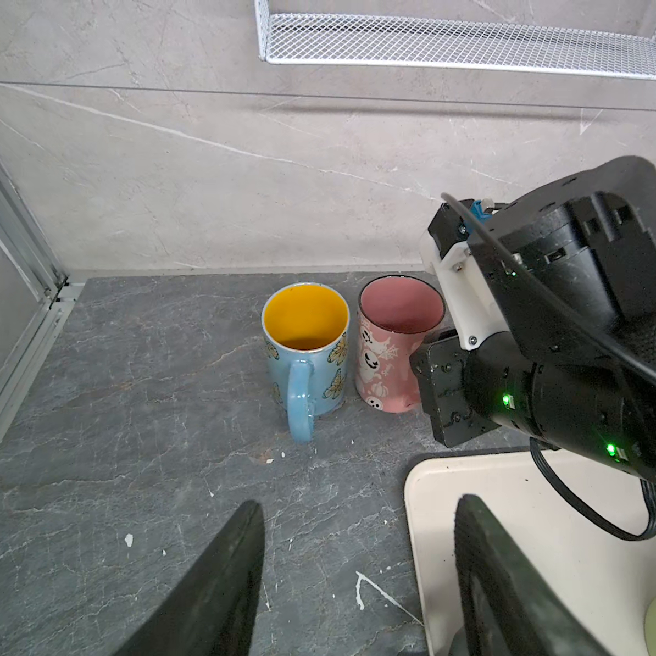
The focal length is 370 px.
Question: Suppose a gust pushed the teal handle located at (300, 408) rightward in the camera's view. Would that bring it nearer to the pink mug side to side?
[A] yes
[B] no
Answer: A

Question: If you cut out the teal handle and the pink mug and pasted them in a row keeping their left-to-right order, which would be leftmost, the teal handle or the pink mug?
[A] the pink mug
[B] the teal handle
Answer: B

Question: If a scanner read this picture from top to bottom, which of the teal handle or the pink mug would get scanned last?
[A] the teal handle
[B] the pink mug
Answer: A

